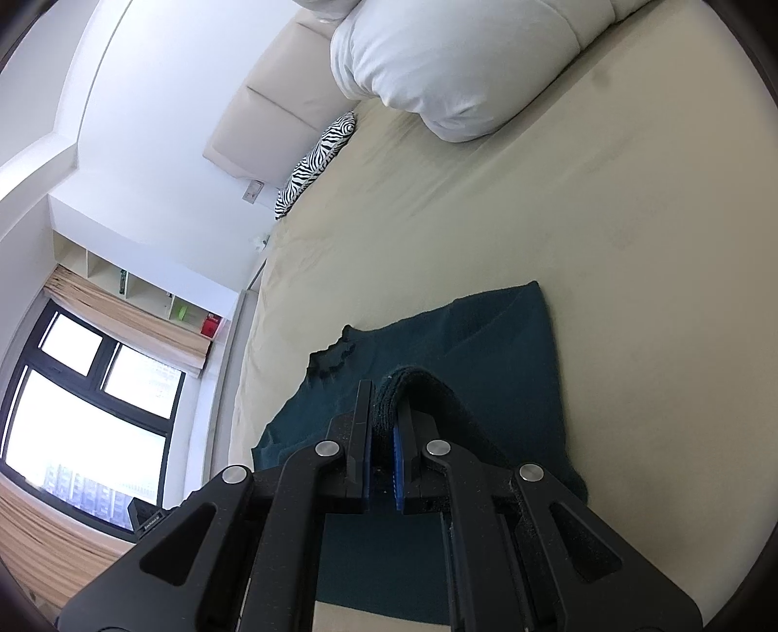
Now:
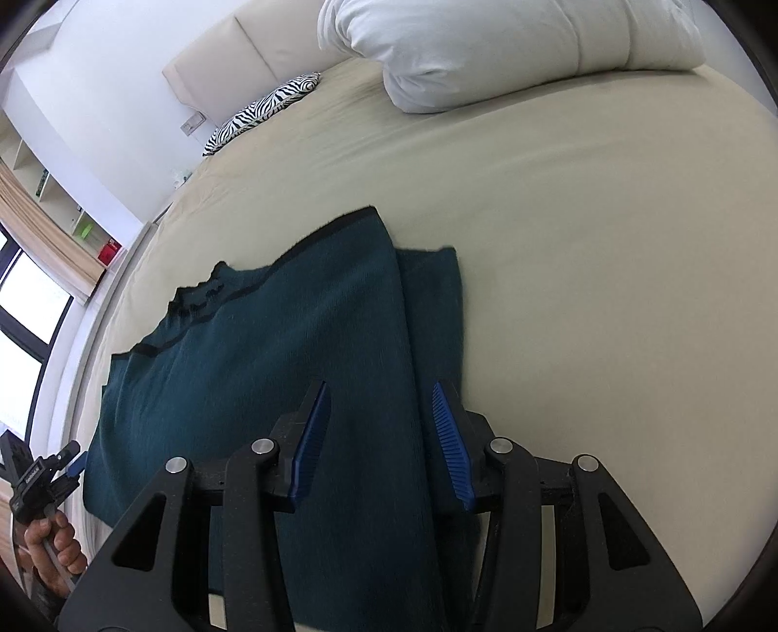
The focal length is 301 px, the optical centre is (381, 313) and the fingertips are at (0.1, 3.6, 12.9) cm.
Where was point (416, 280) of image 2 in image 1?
[513, 315]
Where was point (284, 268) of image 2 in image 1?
[408, 323]
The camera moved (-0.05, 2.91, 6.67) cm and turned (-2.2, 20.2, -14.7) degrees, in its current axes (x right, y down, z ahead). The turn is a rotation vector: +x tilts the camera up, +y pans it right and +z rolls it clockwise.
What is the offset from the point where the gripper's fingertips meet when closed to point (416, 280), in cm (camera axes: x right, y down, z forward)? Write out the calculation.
Same point in image 1: (513, 315)
Lens distortion: small
With the camera's turn undone = (513, 315) rotated by (2.2, -20.2, 14.7) degrees = (397, 321)
Parallax in y = 321 − 280 = 41 px
Pixels from centre = 321 − 313 = 8 px
Depth = (focal length × move down − pixels from centre × move ahead) ÷ parallax = (301 × 2.91 − 8 × 6.67) ÷ 41 = (875.91 − 53.36) ÷ 41 = 822.55 ÷ 41 = 20.1 cm
Right of the camera = (x − centre x) × depth ÷ focal length = (416 − 381) × 20.1 ÷ 301 = 2.3 cm
Down from the camera = (y − centre y) × depth ÷ focal length = (280 − 313) × 20.1 ÷ 301 = -2.2 cm
From the fingertips = (right, down, depth) − fingertips = (2.3, -2.2, 20.1) − (0.1, 3.6, 12.9) = (2.2, -5.8, 7.2) cm
Would the fingertips close on that exact spot? no
